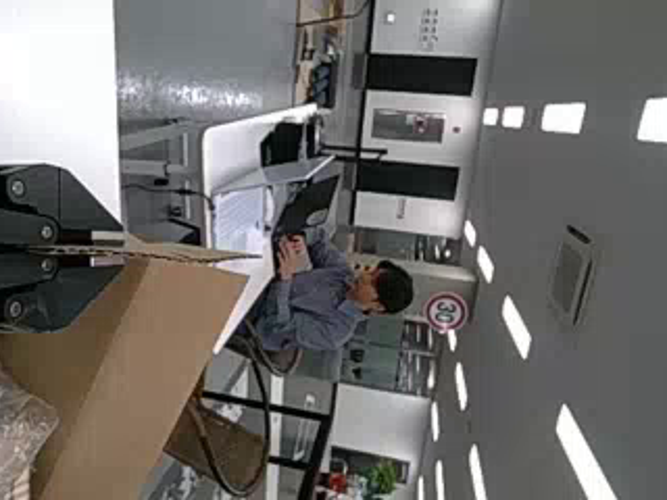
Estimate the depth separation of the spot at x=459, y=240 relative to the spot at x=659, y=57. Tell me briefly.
Depth difference is 7.26 meters.

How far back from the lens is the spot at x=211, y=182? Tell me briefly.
It's roughly 1.06 meters from the lens.

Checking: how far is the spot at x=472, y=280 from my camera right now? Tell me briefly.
Approximately 8.11 meters.

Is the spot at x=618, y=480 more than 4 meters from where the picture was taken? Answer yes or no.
No

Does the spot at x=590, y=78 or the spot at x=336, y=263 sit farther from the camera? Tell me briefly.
The spot at x=590, y=78 is farther.

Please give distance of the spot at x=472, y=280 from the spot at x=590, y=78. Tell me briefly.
Just about 4.47 meters.

